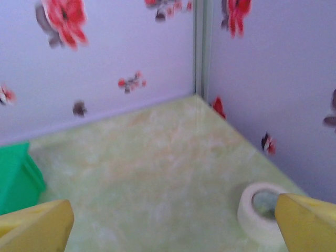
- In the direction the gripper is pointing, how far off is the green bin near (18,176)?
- 0.150m or so.
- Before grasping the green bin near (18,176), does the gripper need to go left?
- yes
